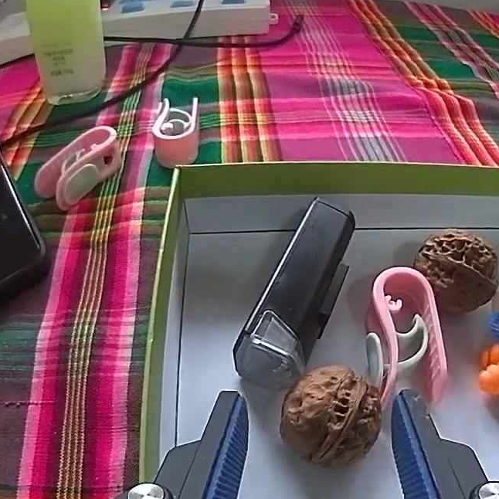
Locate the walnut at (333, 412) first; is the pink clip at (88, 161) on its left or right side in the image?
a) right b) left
b
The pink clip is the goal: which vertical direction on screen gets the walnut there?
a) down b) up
b
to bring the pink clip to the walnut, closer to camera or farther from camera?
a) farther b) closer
b
